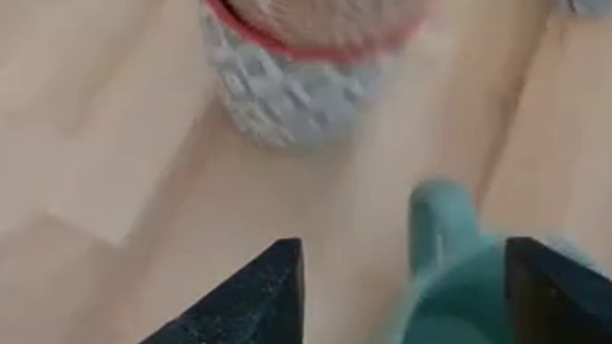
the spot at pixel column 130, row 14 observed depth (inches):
13
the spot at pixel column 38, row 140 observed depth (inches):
12
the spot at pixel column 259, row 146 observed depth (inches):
12
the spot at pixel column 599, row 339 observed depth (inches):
3
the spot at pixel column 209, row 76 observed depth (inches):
12
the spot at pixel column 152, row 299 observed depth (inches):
11
